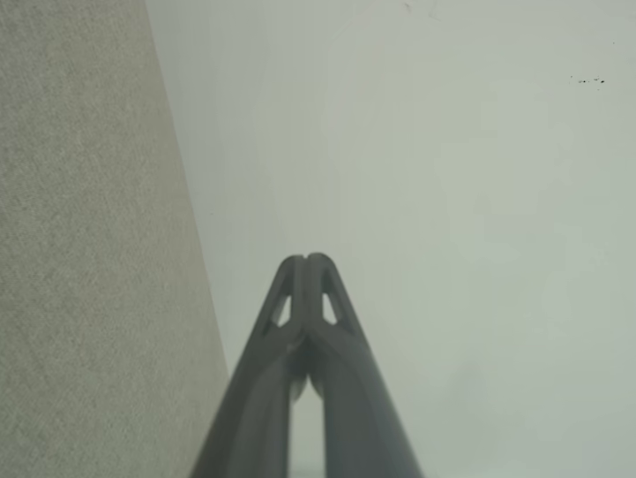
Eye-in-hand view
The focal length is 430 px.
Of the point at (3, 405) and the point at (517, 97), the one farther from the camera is the point at (517, 97).
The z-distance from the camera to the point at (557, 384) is 35.9 inches.
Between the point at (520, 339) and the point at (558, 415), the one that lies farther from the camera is the point at (558, 415).
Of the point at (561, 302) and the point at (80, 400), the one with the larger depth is the point at (561, 302).
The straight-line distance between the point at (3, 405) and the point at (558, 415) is 43.1 inches.
